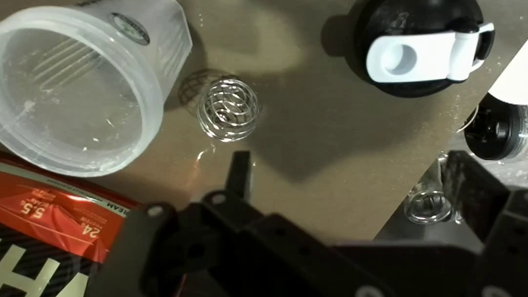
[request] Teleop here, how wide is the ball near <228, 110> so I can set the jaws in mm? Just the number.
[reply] 55
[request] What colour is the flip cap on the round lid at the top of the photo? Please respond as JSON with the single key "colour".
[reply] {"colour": "white"}
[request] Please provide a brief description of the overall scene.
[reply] A translucent plastic cup, a coiled wire ball and a black lid with a white flip cap rest on a brownish-grey surface. A red and black package with printed lettering lies at the lower left, and dark gripper parts extend into the view from the bottom. Beyond the edge of the surface, further items are partly visible at the right.
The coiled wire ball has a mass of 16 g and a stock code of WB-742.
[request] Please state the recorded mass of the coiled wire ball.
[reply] 16 g
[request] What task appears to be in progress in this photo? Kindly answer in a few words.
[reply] Possibly assembling a shaker bottle
